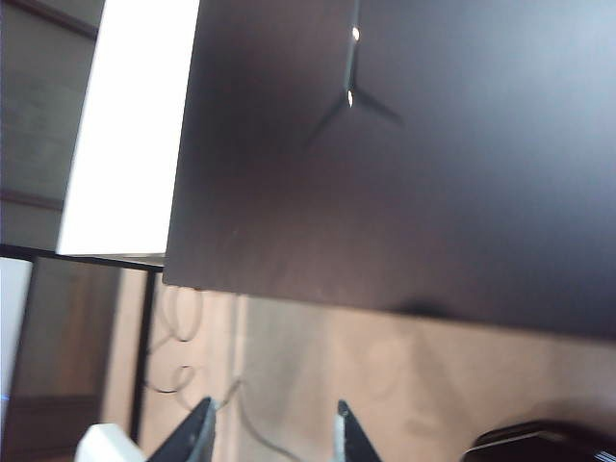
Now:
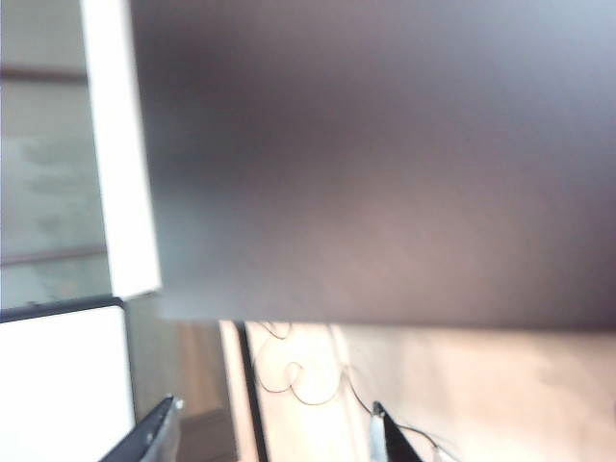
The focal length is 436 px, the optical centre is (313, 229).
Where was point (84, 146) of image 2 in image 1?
[31, 83]
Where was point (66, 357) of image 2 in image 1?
out of view
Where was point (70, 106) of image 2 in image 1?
[31, 39]
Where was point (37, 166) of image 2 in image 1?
out of view
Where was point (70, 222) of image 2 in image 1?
out of view
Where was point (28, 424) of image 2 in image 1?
out of view
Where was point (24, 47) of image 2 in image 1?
out of view
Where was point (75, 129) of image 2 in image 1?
[28, 63]
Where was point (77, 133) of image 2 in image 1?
[29, 68]
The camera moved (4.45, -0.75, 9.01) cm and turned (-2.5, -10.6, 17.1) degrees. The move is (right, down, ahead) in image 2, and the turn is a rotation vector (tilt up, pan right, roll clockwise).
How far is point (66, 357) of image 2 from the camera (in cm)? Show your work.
Match in image 1: out of view, so can't triangulate
Depth by eye ≈ 88.6 cm
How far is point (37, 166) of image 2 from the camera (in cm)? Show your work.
Match in image 1: out of view, so can't triangulate
Depth by eye ≈ 210.6 cm
